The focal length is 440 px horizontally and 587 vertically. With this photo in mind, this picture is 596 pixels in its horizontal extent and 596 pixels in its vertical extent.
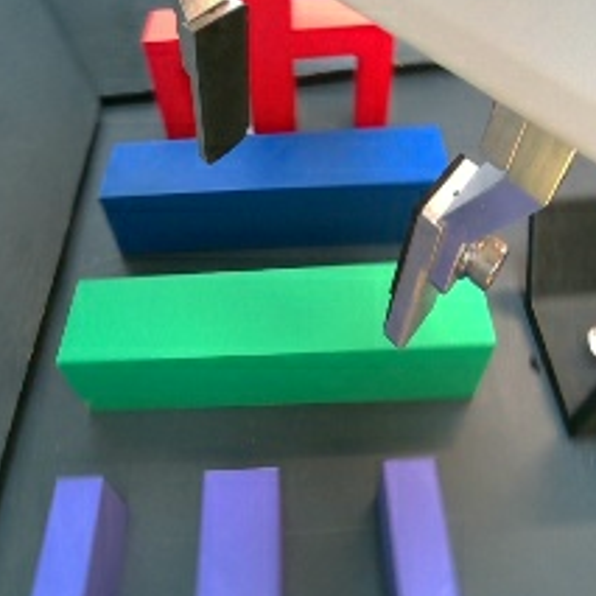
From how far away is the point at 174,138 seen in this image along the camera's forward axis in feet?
1.013

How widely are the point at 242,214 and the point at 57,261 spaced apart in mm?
119

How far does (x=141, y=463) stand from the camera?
211 millimetres

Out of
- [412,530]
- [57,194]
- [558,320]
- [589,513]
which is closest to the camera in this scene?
[412,530]

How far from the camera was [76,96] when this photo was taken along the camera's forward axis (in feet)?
1.062

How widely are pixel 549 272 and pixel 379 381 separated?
105 mm

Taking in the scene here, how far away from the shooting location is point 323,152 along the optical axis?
0.841ft

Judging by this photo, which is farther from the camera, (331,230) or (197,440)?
(331,230)

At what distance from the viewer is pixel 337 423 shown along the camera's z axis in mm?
218

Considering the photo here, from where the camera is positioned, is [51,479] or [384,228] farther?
[384,228]

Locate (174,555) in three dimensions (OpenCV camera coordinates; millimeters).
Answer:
(-55, 86, 191)

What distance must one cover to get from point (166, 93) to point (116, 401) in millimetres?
157

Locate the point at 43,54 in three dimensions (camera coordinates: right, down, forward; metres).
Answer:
(-0.187, -0.134, 0.312)

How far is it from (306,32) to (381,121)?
72mm

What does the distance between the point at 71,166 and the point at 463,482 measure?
284mm

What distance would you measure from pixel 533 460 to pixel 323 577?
0.106 meters

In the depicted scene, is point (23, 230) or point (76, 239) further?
point (76, 239)

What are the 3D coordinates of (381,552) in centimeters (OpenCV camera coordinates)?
(3.6, 8.2, 18.8)

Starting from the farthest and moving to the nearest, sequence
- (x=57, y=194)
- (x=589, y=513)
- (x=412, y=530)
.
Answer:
(x=57, y=194) > (x=589, y=513) > (x=412, y=530)

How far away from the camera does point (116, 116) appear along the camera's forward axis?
343mm

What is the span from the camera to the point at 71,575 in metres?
0.160

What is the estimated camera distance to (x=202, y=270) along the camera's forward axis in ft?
0.878

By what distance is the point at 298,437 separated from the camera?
215 millimetres
